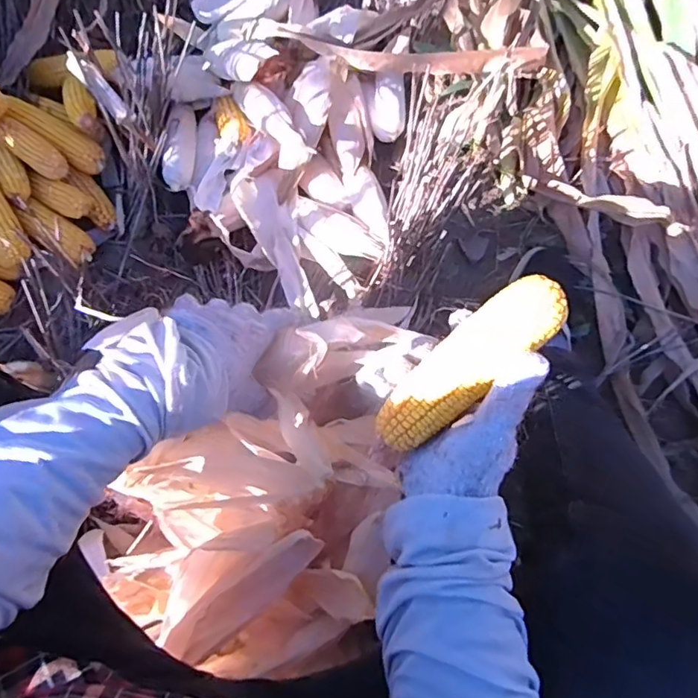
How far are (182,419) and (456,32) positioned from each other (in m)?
0.722

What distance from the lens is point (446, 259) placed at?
858 mm

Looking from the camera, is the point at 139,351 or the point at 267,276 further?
the point at 267,276

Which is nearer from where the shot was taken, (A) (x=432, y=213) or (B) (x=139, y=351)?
(B) (x=139, y=351)

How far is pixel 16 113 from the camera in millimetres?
754

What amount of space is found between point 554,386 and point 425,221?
0.336 m

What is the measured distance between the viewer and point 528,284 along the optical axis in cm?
41.0

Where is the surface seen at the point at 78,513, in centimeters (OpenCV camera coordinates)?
(-19.1, 11.3, 37.5)

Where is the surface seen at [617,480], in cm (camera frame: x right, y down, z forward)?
(23.3, 11.2, 49.2)

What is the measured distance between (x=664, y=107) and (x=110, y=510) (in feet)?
3.122

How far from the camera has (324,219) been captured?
862mm

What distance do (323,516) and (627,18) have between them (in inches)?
33.94

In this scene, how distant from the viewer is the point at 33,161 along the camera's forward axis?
0.779m

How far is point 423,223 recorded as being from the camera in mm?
852

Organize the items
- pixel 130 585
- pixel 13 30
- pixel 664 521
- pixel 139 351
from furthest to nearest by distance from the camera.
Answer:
1. pixel 13 30
2. pixel 130 585
3. pixel 664 521
4. pixel 139 351

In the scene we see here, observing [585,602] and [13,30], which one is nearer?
[585,602]

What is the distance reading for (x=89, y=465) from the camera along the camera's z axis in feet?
1.218

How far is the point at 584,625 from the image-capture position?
45.1cm

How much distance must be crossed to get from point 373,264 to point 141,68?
0.466m

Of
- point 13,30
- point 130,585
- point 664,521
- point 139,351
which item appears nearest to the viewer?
point 139,351

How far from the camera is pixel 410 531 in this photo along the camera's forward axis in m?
0.417

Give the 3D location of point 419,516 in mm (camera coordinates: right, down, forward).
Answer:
(50, 121, 409)

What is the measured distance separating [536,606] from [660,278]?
1.768 feet
